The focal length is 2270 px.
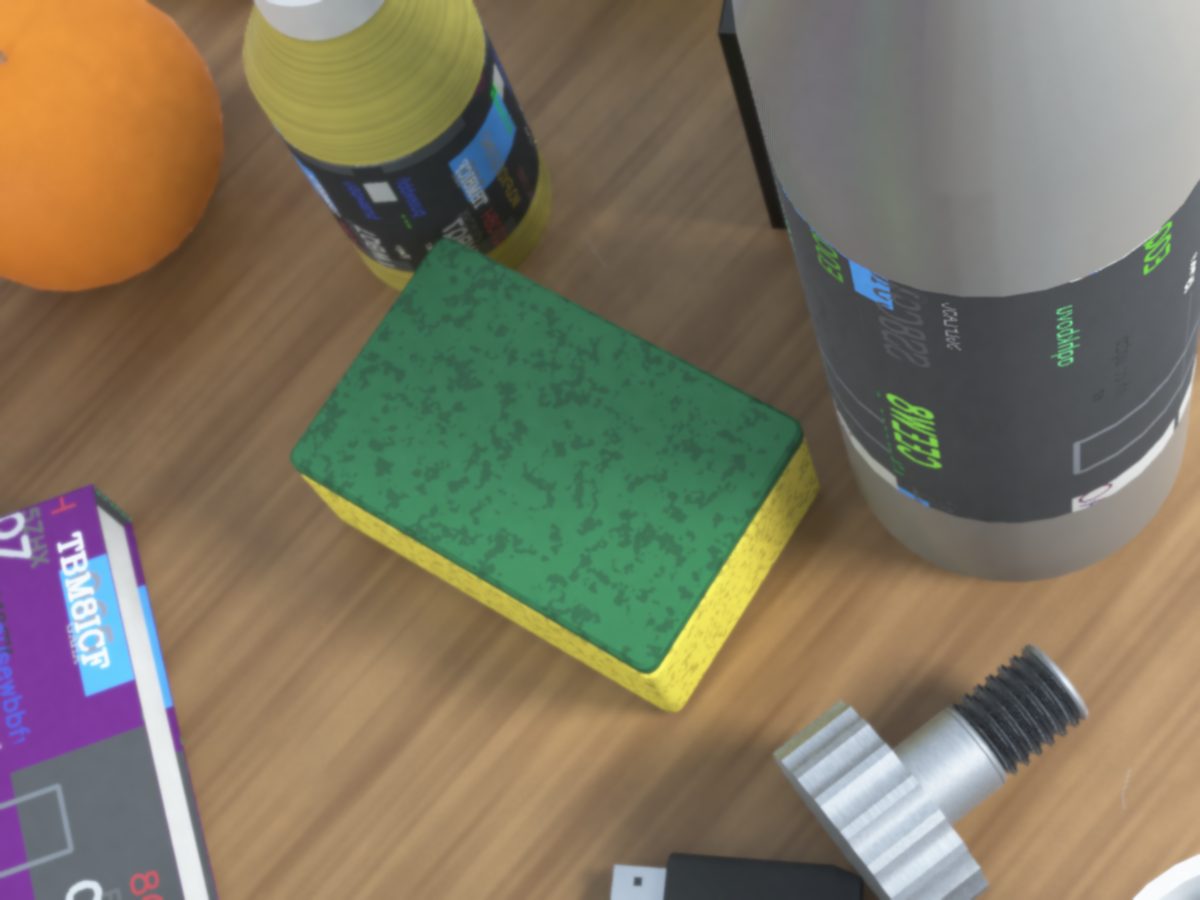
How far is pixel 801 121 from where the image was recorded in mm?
338

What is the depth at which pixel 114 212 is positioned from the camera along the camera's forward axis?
1.723 feet

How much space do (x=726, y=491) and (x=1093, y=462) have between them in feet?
0.262

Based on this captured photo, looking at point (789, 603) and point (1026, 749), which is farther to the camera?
point (789, 603)

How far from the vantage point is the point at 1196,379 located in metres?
0.509

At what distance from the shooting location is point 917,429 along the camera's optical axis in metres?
0.428

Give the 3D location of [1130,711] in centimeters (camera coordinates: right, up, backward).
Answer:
(11.3, -5.6, -48.6)

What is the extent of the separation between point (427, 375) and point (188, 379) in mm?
84

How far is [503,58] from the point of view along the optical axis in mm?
576

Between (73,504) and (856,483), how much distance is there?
0.180m

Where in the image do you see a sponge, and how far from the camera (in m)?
(561, 470), 0.489 m

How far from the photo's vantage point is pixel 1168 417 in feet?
1.479

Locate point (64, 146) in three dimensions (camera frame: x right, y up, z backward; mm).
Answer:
(-121, 69, -515)

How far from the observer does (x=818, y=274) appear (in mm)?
394

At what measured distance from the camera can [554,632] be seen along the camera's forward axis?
49.6cm

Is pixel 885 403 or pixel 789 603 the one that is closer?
pixel 885 403

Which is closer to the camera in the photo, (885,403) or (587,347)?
(885,403)

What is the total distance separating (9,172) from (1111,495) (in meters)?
0.255
